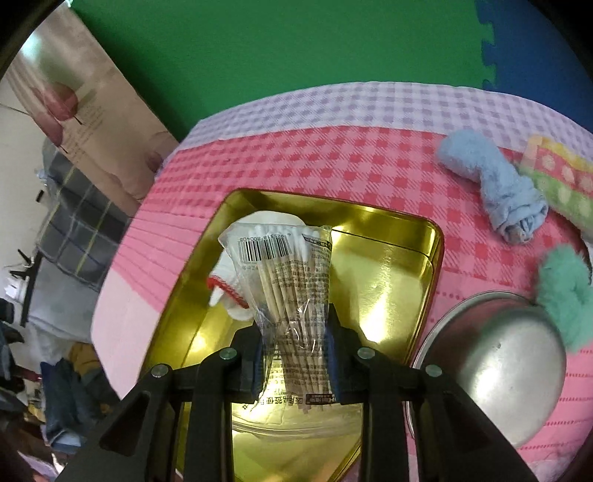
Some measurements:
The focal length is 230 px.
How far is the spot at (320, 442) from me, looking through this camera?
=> 114 mm
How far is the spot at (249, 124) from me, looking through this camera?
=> 361 mm
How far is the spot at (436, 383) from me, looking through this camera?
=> 56 mm
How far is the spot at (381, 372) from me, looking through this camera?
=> 65 mm
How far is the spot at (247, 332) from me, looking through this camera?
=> 91 mm
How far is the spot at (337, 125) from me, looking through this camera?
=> 259 mm
